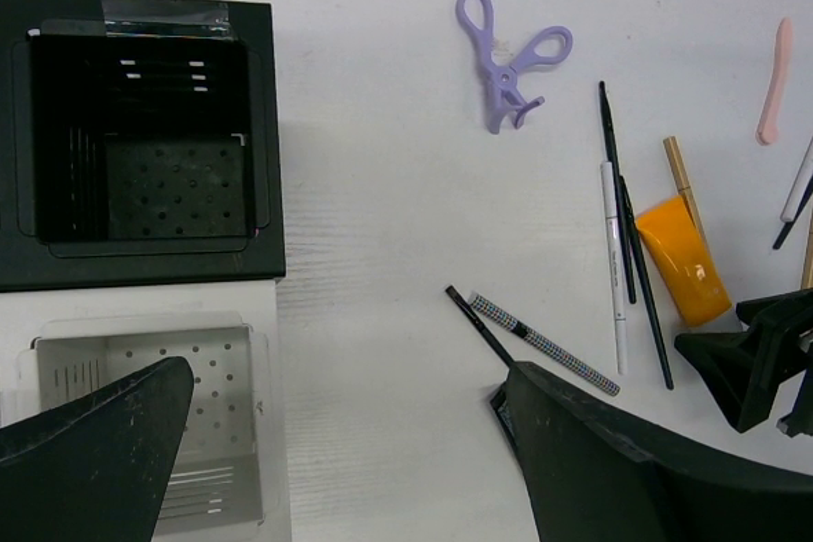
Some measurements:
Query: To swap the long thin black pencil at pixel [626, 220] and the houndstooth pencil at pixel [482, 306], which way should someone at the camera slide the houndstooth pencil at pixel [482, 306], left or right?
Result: right
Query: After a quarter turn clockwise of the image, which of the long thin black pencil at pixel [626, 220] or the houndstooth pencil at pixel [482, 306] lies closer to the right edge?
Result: the long thin black pencil
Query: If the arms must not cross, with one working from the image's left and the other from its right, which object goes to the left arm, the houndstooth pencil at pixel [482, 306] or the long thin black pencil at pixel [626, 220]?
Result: the houndstooth pencil
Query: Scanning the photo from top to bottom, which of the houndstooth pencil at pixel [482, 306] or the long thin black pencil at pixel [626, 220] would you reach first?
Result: the long thin black pencil
